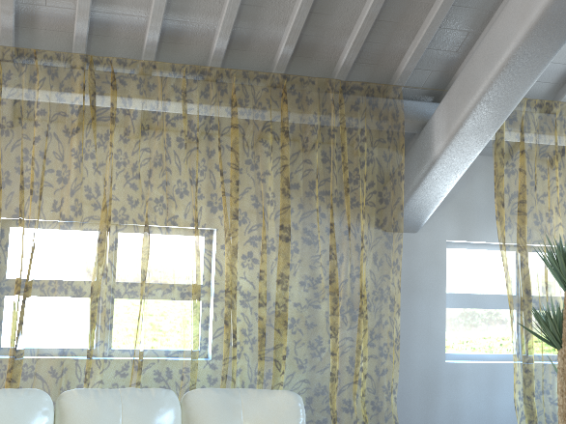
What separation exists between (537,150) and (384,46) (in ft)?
22.3

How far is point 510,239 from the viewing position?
11854mm

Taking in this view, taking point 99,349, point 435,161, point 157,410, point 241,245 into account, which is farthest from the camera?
point 241,245

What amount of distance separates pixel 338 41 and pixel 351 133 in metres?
6.14

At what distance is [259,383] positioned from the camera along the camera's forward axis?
45.7ft

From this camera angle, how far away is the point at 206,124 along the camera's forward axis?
11378 millimetres

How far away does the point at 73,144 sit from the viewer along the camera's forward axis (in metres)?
11.0

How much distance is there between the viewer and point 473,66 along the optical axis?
5.23 meters

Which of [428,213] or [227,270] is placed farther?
[227,270]

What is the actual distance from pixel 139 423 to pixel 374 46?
10.4 ft

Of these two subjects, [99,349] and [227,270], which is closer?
[99,349]

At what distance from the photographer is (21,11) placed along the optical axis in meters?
4.98

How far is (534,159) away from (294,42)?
756 centimetres

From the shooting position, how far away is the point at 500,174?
54.0 feet

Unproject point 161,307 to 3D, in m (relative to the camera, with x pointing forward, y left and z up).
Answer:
(10.77, 1.52, -1.19)

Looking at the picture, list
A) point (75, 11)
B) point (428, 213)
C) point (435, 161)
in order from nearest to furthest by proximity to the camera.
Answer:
point (75, 11)
point (435, 161)
point (428, 213)

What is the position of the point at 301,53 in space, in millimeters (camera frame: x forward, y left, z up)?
(5540, -123, 1033)

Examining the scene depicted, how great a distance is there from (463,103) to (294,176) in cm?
613

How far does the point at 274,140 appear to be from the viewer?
37.6 feet

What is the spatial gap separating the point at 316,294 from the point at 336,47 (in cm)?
593

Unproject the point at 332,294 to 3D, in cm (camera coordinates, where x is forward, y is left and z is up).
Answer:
(1519, -88, -144)

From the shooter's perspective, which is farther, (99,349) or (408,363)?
(99,349)

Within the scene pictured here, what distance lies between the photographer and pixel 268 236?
10.5 m
